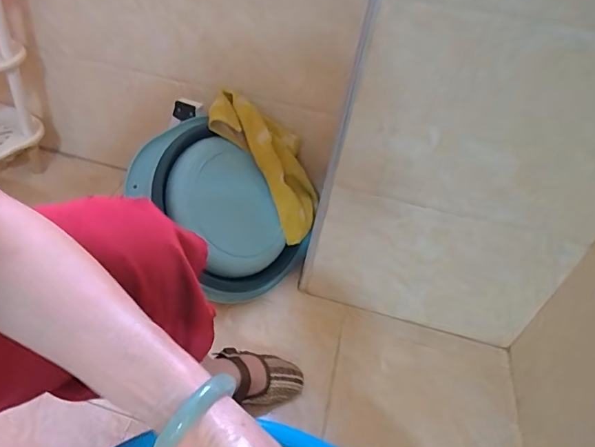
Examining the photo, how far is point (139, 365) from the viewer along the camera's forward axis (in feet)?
0.926

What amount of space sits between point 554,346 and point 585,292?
101mm

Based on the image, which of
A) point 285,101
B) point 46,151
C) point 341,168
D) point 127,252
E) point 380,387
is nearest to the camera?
point 127,252

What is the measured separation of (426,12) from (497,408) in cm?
66.2

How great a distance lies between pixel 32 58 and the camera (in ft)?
3.287

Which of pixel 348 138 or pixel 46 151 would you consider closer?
pixel 348 138

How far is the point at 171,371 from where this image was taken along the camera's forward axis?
0.924ft

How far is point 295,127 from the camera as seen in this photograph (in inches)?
38.92

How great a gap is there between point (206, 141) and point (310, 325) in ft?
1.347

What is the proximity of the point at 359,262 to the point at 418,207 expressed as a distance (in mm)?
166

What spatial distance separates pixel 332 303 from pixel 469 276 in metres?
0.266

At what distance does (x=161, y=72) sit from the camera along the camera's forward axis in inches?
37.33

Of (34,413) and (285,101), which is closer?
(34,413)

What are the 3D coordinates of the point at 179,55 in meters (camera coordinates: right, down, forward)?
(-0.244, -0.346, 0.907)

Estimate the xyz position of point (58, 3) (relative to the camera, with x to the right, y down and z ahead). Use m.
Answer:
(-0.506, -0.464, 0.900)

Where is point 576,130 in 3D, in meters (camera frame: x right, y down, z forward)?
(0.368, -0.125, 0.650)

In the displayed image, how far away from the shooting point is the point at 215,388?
11.30 inches

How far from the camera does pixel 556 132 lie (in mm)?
650

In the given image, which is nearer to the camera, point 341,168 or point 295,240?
point 341,168

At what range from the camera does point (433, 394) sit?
85.0cm

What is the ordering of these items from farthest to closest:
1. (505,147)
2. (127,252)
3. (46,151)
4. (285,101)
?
1. (46,151)
2. (285,101)
3. (505,147)
4. (127,252)

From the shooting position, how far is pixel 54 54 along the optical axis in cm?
97.7

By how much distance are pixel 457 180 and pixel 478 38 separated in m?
0.207
